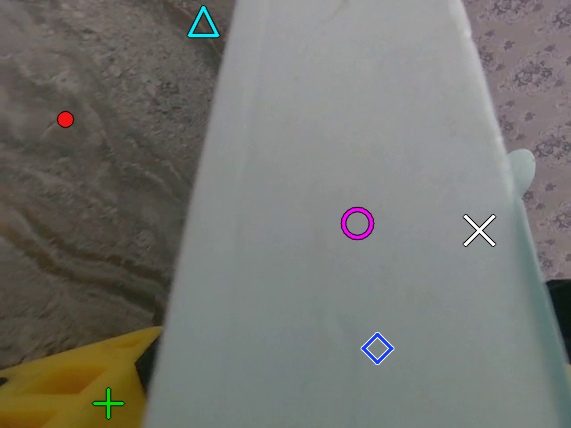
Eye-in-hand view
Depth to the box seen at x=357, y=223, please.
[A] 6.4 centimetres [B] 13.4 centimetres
A
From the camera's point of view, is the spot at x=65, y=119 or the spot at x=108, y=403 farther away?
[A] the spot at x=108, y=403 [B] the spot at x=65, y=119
B
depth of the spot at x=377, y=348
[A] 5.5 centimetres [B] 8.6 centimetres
A
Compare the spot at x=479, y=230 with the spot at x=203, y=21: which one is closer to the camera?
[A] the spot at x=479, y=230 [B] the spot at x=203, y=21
A
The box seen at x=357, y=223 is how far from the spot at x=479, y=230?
2.2 centimetres.
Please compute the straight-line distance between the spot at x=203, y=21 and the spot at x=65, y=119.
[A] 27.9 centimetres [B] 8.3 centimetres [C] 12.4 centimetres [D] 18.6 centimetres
B
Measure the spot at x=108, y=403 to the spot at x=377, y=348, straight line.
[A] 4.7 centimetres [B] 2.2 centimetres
A
